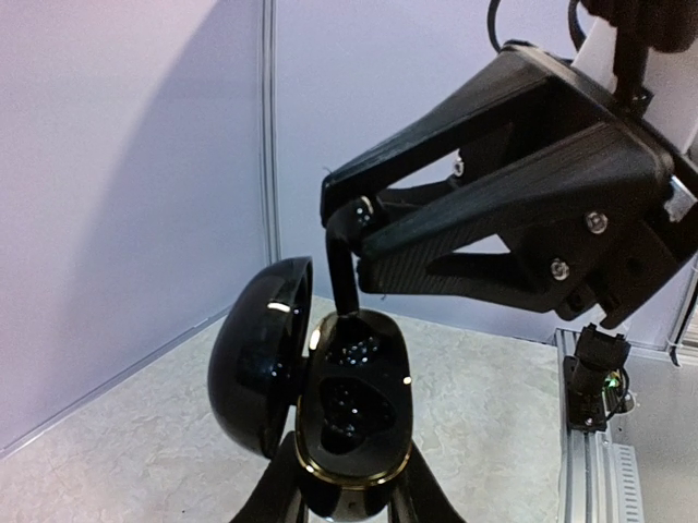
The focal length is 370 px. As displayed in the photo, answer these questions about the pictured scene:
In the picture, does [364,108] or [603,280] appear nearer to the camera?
[603,280]

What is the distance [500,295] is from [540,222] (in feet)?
0.109

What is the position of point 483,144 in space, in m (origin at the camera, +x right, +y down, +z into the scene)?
(0.045, -0.037, 0.112)

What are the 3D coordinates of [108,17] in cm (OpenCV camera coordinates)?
(-39.4, -39.5, 44.0)

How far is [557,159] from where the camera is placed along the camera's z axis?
75 mm

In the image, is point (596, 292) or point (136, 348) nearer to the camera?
point (596, 292)

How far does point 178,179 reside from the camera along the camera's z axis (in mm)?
674

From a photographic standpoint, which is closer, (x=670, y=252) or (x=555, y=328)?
(x=670, y=252)

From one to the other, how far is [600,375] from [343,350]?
0.600 meters

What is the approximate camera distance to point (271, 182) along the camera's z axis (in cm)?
93.1

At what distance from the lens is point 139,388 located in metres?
0.548

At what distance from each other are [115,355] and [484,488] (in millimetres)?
646

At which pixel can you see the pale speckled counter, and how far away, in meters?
(490,381), 0.588 meters

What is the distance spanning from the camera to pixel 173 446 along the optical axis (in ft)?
1.445

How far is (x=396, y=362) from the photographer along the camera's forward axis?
0.262ft

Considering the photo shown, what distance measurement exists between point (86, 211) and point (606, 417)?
2.959 ft

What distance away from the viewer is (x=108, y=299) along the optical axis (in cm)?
56.3

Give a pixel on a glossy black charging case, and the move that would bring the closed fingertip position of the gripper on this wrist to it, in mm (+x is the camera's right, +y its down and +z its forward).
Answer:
(353,436), offset (1, -20, -31)

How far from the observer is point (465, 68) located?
649mm
